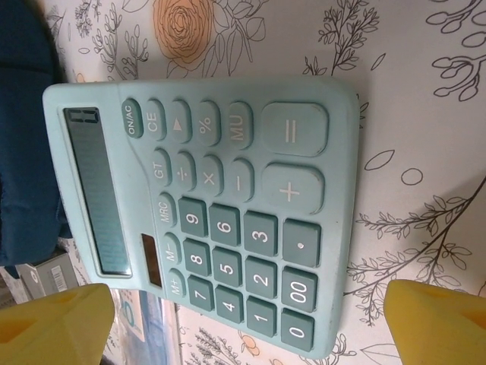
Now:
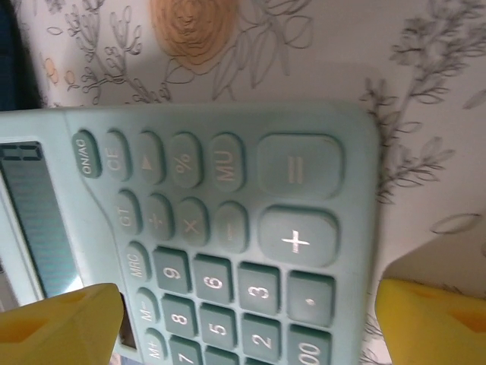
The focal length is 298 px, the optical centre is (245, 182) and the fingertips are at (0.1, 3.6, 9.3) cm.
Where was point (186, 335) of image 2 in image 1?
[201, 274]
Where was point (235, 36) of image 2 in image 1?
[213, 38]
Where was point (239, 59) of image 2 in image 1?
[218, 55]
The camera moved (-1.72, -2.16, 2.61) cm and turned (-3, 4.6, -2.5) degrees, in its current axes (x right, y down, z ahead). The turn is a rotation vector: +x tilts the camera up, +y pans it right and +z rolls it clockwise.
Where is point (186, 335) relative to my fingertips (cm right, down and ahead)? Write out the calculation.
Match in image 1: (201, 274)
Lens distortion: small
Without the rotation = (201, 274) rotated by (3, -4.6, 2.5) degrees = (173, 256)
Disparity in y = 256 - 335 = -79 px
Pixels from centre = 256 - 182 = 74 px
Depth = (focal length * move down - pixels from centre * move ahead) / disparity = (298 * (-2.16) - 74 * 2.61) / (-79) = (-643.68 - 193.14) / (-79) = -836.82 / (-79) = 10.6 cm
Right of the camera = (x - centre x) * depth / focal length = (186 - 245) * 10.6 / 298 = -2.1 cm
Down from the camera = (y - centre y) * depth / focal length = (335 - 182) * 10.6 / 298 = 5.4 cm
From the fingertips = (right, down, depth) - fingertips = (-2.1, 5.4, 10.6) - (0.1, 3.6, 9.3) = (-2.2, 1.8, 1.3) cm
Between the fingers? no
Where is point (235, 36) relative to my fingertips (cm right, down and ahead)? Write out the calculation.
Match in image 1: (213, 38)
Lens distortion: small
Without the rotation = (213, 38) rotated by (3, -4.6, 2.5) degrees = (194, 15)
Disparity in x = 194 - 235 = -41 px
Pixels from centre = 194 - 245 = -51 px
Depth = (focal length * move right - pixels from centre * move ahead) / disparity = (298 * (-1.72) - (-51) * 2.61) / (-41) = (-512.56 - (-133.11)) / (-41) = -379.45 / (-41) = 9.3 cm
Right of the camera = (x - centre x) * depth / focal length = (235 - 245) * 9.3 / 298 = -0.3 cm
Down from the camera = (y - centre y) * depth / focal length = (36 - 182) * 9.3 / 298 = -4.6 cm
From the fingertips = (right, down, depth) - fingertips = (-0.3, -4.6, 9.3) - (0.1, 3.6, 9.3) = (-0.4, -8.2, 0.0) cm
Between the fingers? no
